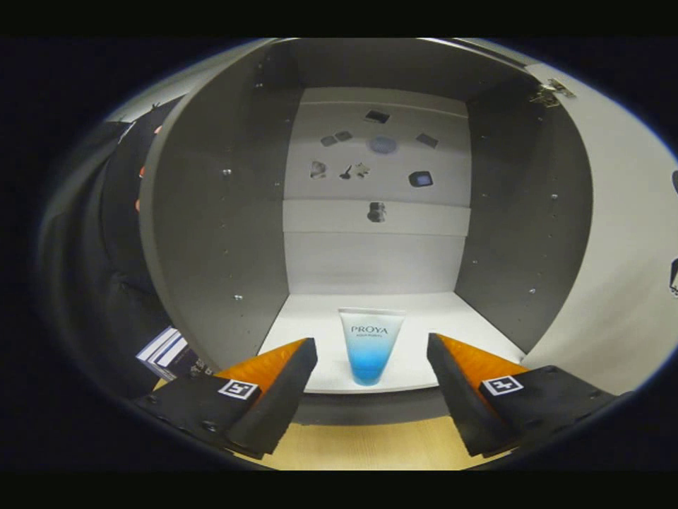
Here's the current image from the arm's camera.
### Work out which of the cabinet located at (224, 233) and the tube located at (370, 346) is closer to the camera.
tube

### How far apart are the cabinet located at (224, 233) and the tube located at (370, 346) in real space, point to point in mm? Number only.
199

### Could you estimate how far the spot at (395, 112) is from the camera in mm? Number only.
401

### the depth at the spot at (270, 309) in mm? Number only.
376

### What is the distance between the camera and the spot at (203, 184) in mm? Number only.
179

### What's the depth of the spot at (503, 317) in this frame in mm? Number only.
305

### Now find how far the spot at (373, 392) is from the spot at (203, 184). Report lengths in mm. Number only.
309

### Camera-wise, the spot at (554, 264) or the spot at (493, 174), which is closer?
spot at (554, 264)

